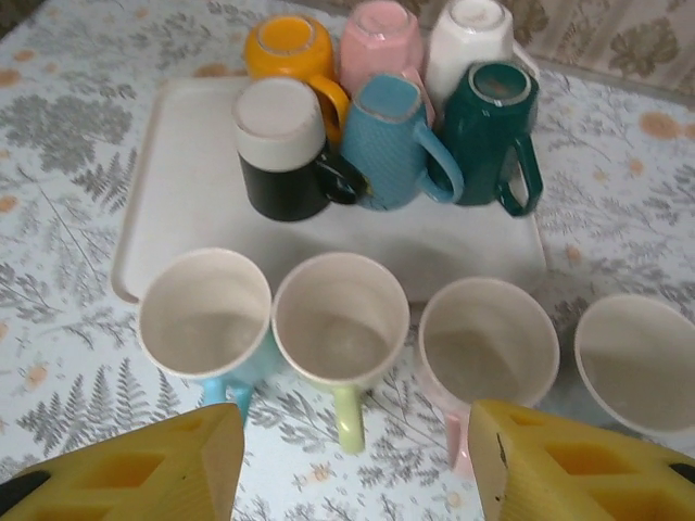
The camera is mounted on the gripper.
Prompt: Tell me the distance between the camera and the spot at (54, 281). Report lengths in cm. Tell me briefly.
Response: The camera is 37.7 centimeters from the spot at (54, 281).

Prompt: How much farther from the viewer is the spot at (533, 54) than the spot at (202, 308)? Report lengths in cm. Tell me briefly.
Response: About 20.2 centimeters further away.

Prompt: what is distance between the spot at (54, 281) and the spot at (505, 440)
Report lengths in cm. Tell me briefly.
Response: approx 42.2 centimeters

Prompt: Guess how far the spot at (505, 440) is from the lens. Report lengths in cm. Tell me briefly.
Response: Somewhere near 7.4 centimeters.

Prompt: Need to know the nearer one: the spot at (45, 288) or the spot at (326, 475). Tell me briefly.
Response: The spot at (326, 475) is the nearer one.

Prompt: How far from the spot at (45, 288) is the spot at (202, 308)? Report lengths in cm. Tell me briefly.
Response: 17.1 centimeters

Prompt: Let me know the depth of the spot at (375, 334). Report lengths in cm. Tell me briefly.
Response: The camera is 33.8 centimeters from the spot at (375, 334).

